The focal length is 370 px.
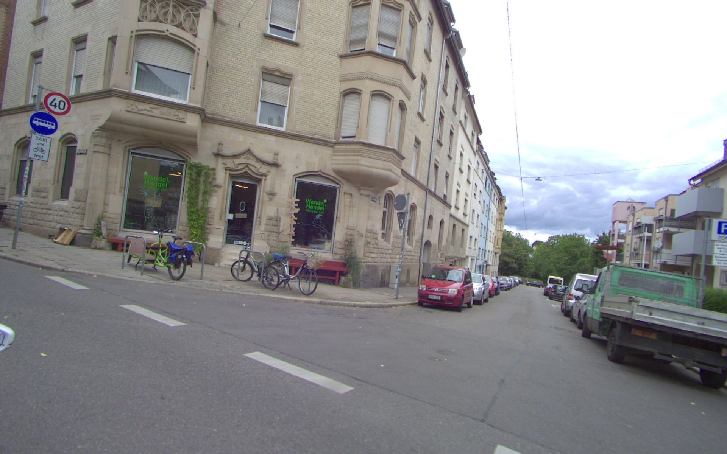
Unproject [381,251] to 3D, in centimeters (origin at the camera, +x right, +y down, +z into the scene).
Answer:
(75, 63, 1697)

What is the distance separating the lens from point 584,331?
11.2m

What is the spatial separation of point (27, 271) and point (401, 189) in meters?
14.4

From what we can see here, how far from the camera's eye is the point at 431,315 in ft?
35.4

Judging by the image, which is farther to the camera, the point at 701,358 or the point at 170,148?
the point at 170,148

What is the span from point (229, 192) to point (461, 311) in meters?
9.47

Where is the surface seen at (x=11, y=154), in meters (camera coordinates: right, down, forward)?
(-14.59, -3.30, 15.42)

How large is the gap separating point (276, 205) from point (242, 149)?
232 cm

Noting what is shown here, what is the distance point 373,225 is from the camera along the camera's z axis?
1587cm

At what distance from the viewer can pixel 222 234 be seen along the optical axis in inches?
537

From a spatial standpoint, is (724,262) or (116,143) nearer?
(724,262)

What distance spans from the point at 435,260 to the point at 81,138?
20.9 meters

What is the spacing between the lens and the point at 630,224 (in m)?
46.8

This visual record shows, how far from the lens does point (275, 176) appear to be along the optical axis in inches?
558

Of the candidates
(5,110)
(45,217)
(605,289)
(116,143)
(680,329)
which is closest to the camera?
(680,329)

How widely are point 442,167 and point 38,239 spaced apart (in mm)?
21821

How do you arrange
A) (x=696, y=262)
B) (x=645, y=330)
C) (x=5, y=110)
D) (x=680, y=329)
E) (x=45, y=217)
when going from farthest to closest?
(x=696, y=262) → (x=5, y=110) → (x=45, y=217) → (x=645, y=330) → (x=680, y=329)

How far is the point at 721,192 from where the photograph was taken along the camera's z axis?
25600 mm

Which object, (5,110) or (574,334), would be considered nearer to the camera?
(574,334)

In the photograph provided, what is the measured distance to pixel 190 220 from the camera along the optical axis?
43.2ft

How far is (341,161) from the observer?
1469 centimetres

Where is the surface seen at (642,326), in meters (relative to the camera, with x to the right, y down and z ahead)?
(5.24, 1.63, 7.07)

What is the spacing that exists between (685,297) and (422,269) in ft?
49.8
